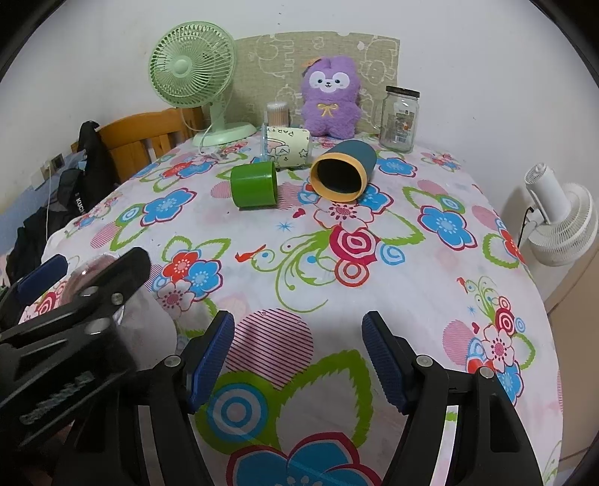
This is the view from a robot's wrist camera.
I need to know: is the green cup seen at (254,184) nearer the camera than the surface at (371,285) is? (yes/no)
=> no
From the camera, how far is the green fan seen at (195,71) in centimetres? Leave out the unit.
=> 32.0
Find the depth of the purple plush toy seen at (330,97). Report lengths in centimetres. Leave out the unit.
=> 41.2
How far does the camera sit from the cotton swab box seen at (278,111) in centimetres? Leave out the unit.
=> 50.5
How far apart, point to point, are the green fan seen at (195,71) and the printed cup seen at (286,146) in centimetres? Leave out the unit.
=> 29.5
